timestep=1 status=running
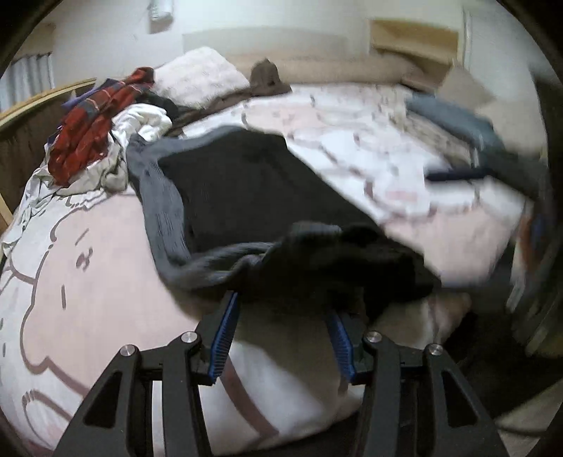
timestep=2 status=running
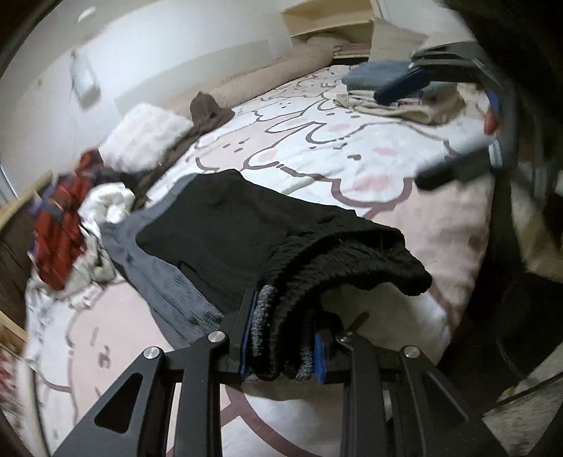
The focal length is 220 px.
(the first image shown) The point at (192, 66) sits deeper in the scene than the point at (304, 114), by 0.101 meters.
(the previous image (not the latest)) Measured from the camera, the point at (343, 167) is 0.314 meters away.
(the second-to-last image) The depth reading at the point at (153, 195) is 0.245 meters.
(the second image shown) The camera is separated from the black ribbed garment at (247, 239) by 0.236 meters.
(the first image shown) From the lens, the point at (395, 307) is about 0.157 meters away.
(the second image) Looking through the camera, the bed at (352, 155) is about 0.326 meters away.
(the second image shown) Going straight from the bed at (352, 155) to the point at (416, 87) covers 0.221 meters.
